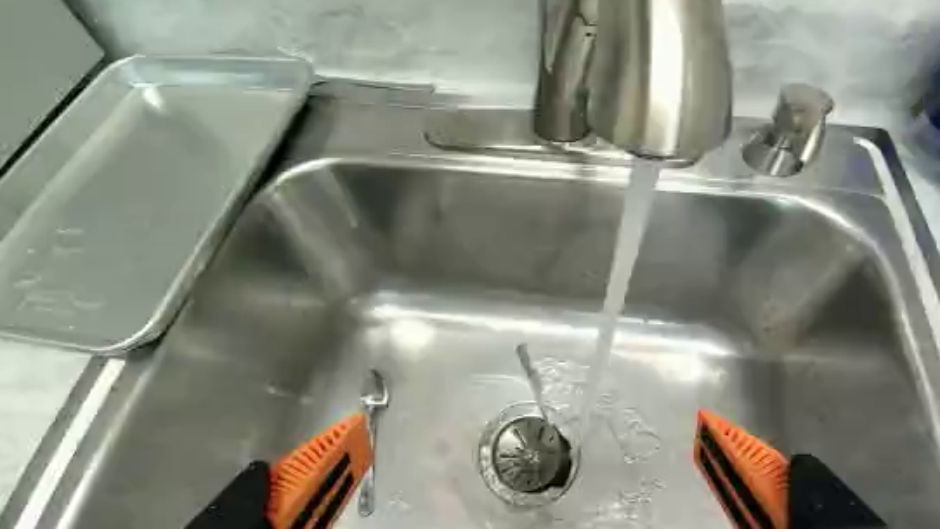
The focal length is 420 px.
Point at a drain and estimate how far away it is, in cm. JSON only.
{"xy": [526, 462], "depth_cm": 47.2}
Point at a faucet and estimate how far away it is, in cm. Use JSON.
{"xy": [635, 51], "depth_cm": 13.9}
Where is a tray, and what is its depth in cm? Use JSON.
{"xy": [84, 250], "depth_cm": 33.9}
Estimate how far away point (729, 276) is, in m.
0.434
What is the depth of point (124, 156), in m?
0.395
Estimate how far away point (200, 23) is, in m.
0.409
